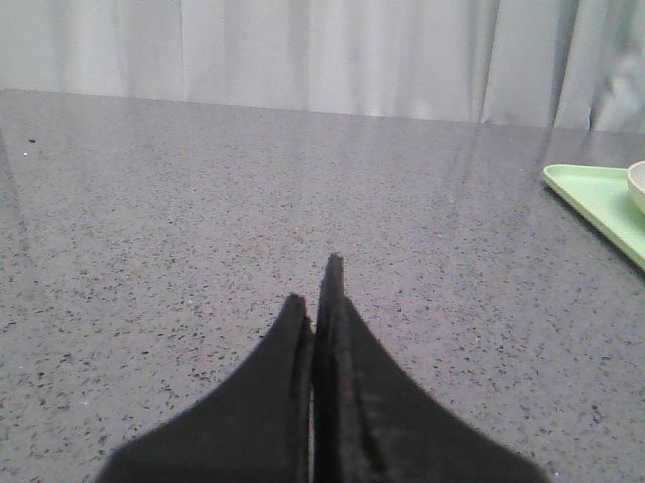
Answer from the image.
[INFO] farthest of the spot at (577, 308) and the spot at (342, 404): spot at (577, 308)
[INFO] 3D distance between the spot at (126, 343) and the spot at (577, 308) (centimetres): 24.8
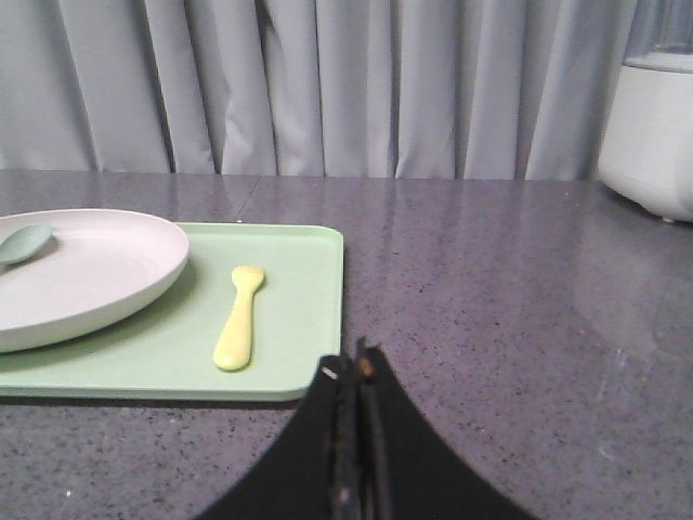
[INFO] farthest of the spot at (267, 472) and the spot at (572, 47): spot at (572, 47)
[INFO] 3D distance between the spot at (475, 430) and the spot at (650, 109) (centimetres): 45.4
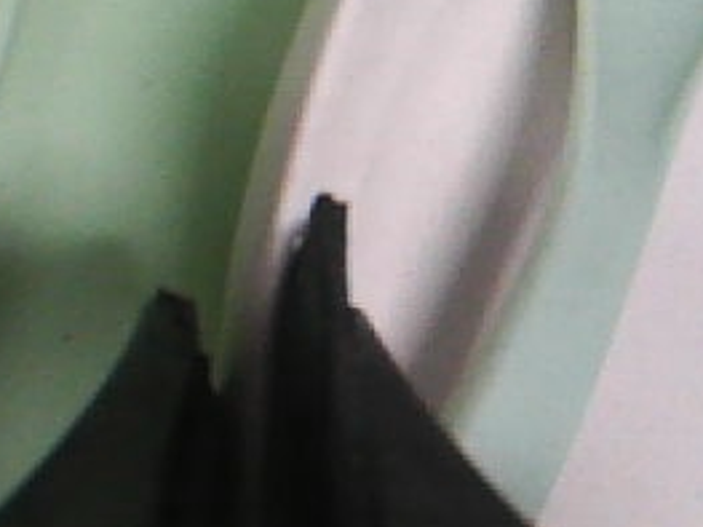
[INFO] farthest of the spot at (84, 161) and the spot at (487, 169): spot at (487, 169)
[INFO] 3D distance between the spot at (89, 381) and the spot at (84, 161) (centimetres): 2.4
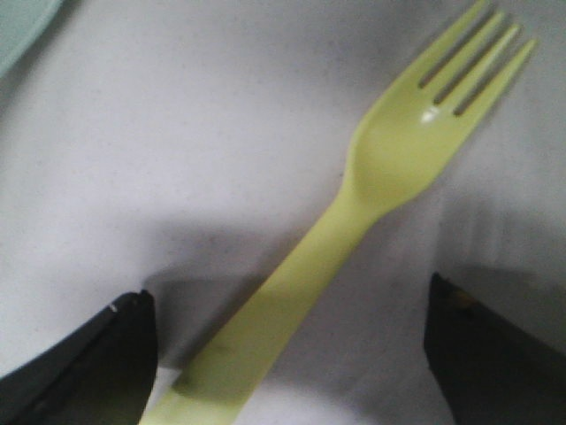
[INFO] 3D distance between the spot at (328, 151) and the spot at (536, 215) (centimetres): 6.0
